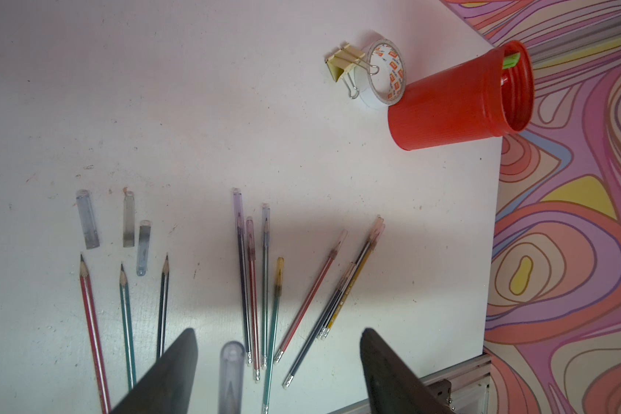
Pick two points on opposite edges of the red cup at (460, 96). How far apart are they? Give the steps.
True size ~ 10.0 cm
Endpoints: (449, 68), (478, 139)
Size in the image = sqrt((478 - 449)**2 + (139 - 68)**2) = 77 px
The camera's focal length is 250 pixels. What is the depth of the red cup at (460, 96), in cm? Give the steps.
Depth = focal length * true size / size in the image = 250 * 10.0 / 77 = 32.5 cm
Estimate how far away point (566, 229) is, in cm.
55.4
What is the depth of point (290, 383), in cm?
35.1
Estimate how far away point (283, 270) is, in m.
0.34
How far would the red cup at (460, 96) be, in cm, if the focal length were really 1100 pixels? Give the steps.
Depth = focal length * true size / size in the image = 1100 * 10.0 / 77 = 142.9 cm
